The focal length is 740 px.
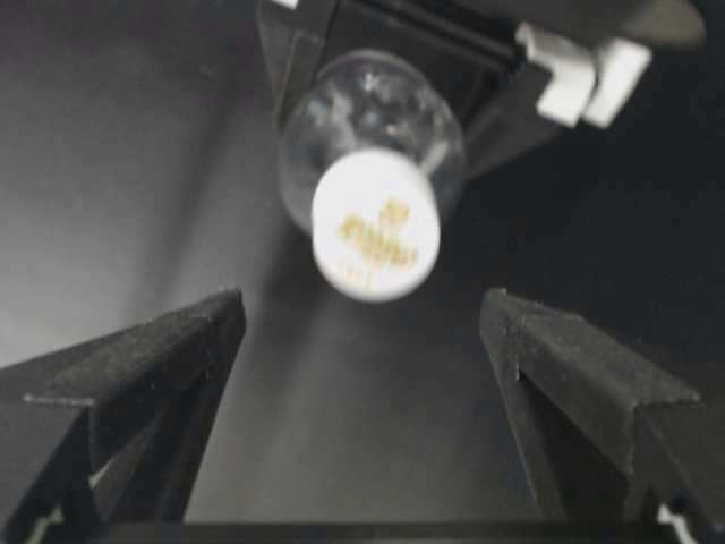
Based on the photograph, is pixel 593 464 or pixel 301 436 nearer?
pixel 593 464

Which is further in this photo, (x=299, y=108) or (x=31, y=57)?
(x=31, y=57)

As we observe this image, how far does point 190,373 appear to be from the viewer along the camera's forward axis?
0.405ft

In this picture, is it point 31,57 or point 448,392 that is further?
point 448,392

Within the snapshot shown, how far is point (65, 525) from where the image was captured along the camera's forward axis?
0.274 ft

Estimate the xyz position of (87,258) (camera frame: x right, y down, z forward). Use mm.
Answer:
(-147, -13, 401)

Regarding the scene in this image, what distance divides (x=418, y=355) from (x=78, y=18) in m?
0.25

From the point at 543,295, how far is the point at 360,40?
168mm

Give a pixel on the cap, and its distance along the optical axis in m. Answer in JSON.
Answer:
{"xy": [374, 224], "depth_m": 0.179}

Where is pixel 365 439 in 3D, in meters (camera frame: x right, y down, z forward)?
(0.004, 0.092, 0.436)

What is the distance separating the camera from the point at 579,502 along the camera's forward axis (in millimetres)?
116

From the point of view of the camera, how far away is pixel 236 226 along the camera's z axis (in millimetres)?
394

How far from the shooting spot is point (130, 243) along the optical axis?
397 millimetres

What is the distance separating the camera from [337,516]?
45.4 cm

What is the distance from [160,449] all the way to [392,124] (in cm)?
14.3

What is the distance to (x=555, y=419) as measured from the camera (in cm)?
12.8

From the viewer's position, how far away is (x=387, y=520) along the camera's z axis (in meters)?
0.46

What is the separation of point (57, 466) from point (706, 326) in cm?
40.3
